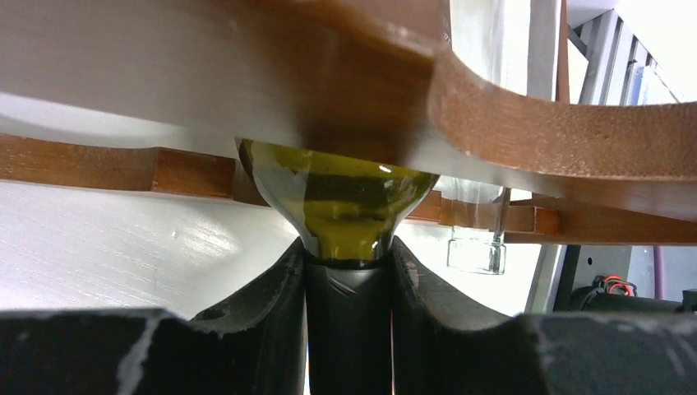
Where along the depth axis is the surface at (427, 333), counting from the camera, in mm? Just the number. 69
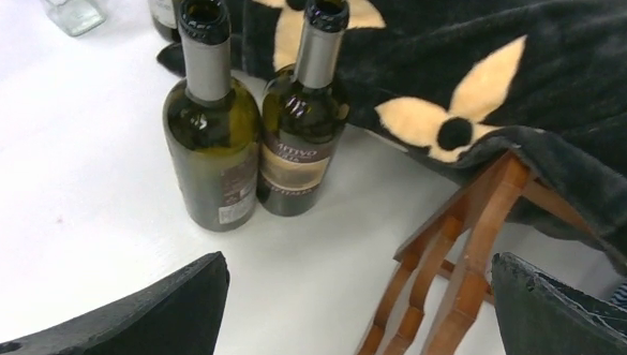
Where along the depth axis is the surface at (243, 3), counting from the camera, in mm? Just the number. 509
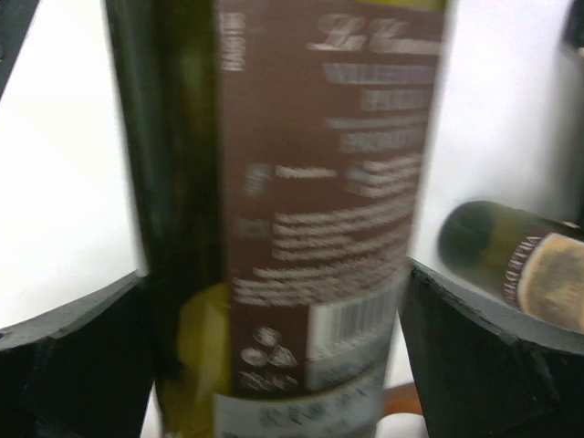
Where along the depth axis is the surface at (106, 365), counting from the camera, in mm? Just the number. 93
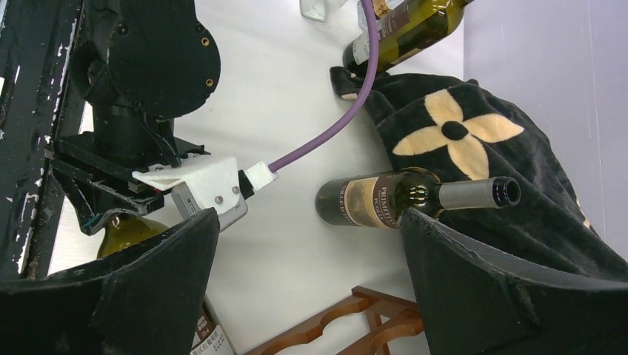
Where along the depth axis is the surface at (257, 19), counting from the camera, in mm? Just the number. 501
